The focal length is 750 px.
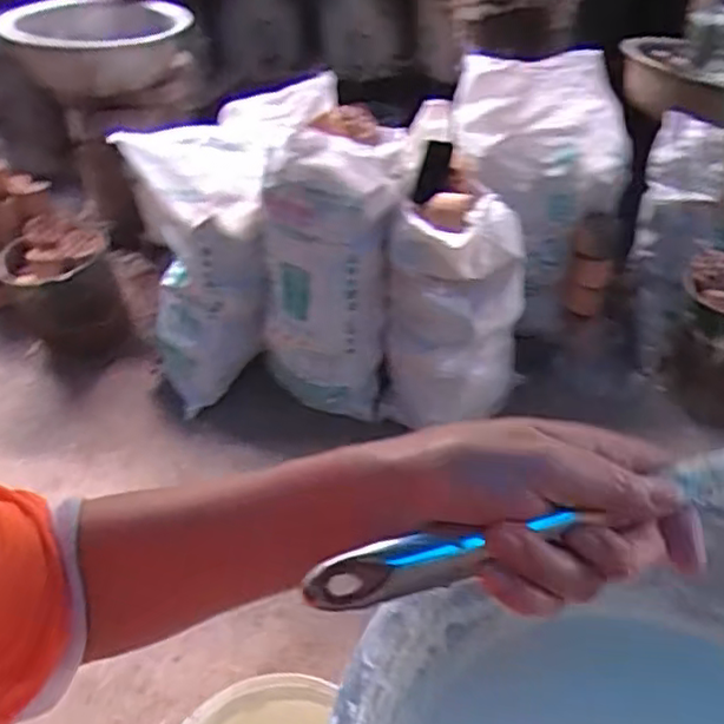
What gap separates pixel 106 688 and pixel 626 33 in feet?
7.02

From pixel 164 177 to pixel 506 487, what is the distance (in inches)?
63.93

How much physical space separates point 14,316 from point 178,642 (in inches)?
49.60

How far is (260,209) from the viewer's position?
1746 mm

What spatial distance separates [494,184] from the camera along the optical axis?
1.93 metres

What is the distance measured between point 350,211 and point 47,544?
1.37 metres

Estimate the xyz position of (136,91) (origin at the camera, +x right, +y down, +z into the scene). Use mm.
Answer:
(-703, -843, 2346)

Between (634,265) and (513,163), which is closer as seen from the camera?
(513,163)

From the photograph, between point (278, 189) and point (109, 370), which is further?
point (109, 370)

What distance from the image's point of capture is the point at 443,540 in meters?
0.29

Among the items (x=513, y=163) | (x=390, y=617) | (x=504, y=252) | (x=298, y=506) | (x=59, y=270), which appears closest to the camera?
(x=298, y=506)

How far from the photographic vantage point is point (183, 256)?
74.42 inches

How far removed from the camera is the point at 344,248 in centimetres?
170.2

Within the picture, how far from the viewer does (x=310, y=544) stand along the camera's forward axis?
1.071ft

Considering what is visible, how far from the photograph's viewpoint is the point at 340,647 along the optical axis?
1.46m

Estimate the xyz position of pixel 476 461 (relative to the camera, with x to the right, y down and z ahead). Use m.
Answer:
(0.043, 0.037, 0.282)

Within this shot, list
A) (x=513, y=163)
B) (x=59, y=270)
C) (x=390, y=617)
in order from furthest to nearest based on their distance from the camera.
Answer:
1. (x=59, y=270)
2. (x=513, y=163)
3. (x=390, y=617)

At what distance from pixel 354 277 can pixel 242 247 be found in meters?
0.29

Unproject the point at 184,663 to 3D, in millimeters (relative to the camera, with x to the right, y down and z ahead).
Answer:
(-346, 588, 1470)

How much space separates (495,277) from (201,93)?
4.981ft

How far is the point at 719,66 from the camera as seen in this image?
1.83 metres

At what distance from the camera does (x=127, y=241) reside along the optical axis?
111.03 inches

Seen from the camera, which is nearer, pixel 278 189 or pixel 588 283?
pixel 278 189
